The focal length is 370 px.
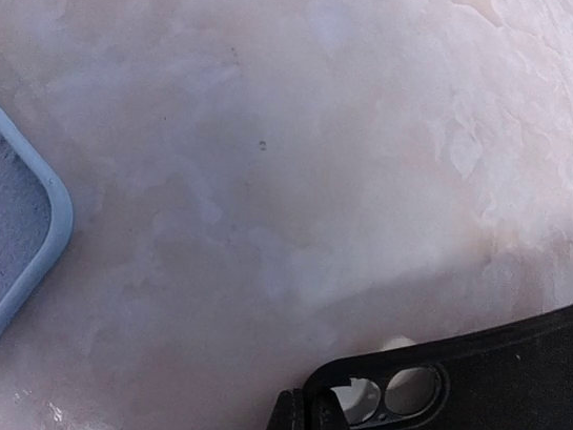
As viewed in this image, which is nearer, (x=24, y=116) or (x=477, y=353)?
(x=24, y=116)

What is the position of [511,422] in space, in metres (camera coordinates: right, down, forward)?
(0.096, 0.089, 0.122)

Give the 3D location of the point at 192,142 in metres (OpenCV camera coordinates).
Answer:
(-0.024, -0.019, 0.094)

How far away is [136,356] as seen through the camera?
86 mm

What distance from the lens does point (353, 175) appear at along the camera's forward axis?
106 mm

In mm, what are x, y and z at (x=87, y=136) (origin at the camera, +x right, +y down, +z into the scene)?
(-52, -21, 86)

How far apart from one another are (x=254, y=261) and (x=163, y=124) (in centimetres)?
4.3

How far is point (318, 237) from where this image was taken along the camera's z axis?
10.2 cm

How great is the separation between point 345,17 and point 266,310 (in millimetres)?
94

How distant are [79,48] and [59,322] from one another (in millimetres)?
74

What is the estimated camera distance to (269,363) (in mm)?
95

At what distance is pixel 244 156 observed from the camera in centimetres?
9.8

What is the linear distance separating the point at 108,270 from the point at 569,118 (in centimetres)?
20.2

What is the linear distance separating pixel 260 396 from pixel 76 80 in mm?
100

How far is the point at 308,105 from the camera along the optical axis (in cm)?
10.3

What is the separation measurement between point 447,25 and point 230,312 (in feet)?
0.42

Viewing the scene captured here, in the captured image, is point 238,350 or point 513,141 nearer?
point 238,350

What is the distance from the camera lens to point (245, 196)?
0.10 meters

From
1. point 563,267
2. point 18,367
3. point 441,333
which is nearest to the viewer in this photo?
point 18,367

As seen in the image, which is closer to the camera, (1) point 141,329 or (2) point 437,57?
(1) point 141,329

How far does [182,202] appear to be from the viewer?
3.63 inches

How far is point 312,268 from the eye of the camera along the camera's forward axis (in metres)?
0.10

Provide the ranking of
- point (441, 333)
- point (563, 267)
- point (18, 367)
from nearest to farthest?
point (18, 367)
point (441, 333)
point (563, 267)
